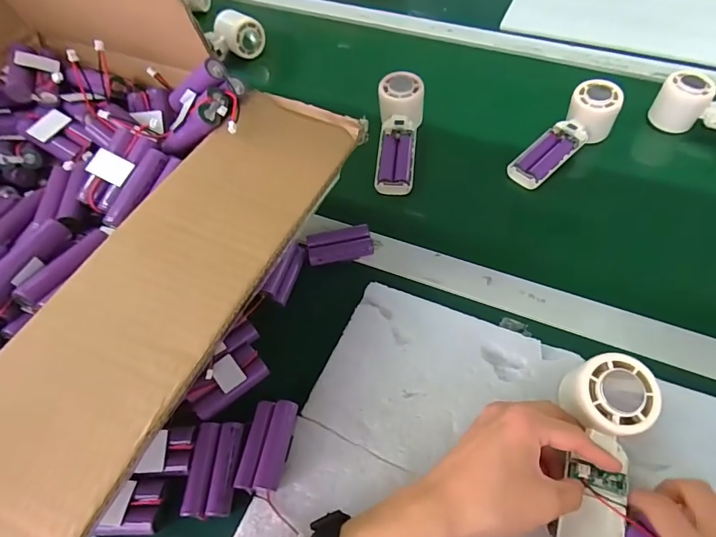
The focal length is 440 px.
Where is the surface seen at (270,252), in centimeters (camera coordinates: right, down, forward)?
(-5.4, -1.0, 27.8)

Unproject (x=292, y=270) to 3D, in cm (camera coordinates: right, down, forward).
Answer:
(-6.4, 0.2, 44.5)

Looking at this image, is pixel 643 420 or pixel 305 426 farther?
pixel 305 426

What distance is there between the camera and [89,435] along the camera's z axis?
21.8cm

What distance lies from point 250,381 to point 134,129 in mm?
225

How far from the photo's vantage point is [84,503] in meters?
0.21

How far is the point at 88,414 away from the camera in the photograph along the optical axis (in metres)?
0.22

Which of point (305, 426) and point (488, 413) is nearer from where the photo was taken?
point (488, 413)

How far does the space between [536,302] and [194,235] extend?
0.31m

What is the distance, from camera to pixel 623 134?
0.57 meters

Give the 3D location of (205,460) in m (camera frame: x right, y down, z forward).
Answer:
(-0.117, 0.150, 0.351)

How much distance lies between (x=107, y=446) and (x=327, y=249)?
0.894 feet

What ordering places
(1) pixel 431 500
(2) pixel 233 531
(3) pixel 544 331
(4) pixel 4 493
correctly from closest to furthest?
(4) pixel 4 493 → (1) pixel 431 500 → (2) pixel 233 531 → (3) pixel 544 331

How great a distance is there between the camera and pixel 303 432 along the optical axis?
0.36m

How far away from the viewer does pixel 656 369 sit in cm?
36.3

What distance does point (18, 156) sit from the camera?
1.307ft

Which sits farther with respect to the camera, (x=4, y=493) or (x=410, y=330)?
(x=410, y=330)

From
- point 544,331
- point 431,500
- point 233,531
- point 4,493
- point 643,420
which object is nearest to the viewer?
point 4,493

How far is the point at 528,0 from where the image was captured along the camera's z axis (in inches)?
28.20

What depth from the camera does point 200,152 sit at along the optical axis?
0.33 meters

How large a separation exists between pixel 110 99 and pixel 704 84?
2.091ft

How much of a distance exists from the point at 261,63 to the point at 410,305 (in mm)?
513

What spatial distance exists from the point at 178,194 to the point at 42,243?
3.71 inches
